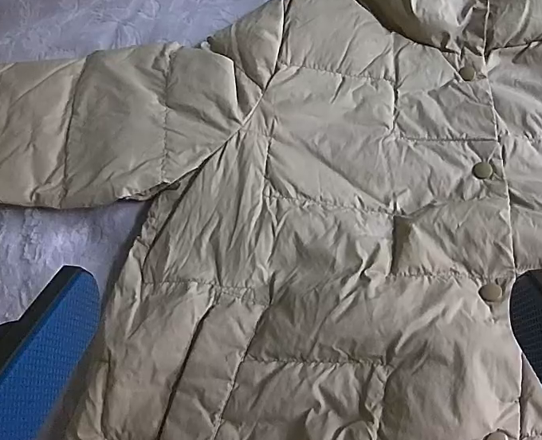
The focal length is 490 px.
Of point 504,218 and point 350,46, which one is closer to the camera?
point 504,218

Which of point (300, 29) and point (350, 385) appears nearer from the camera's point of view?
point (350, 385)

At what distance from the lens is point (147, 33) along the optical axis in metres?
0.478

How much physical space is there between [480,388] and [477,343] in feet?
0.095

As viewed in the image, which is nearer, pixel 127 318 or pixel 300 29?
pixel 127 318

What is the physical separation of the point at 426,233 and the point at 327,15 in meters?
0.217

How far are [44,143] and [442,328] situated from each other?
362 mm

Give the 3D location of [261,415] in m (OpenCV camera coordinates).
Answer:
(-0.007, 0.127, 0.301)

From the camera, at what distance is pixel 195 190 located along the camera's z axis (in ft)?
1.249

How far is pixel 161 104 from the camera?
41.1 centimetres

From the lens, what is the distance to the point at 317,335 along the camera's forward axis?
31.2cm

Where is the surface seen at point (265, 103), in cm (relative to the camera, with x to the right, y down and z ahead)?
(-0.5, -9.7, 40.4)

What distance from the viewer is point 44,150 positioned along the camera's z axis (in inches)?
16.16

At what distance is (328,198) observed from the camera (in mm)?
365

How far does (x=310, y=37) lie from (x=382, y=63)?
0.068 metres

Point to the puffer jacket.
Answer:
[401, 222]

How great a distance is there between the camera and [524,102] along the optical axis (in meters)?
0.380

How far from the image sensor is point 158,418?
1.036 feet
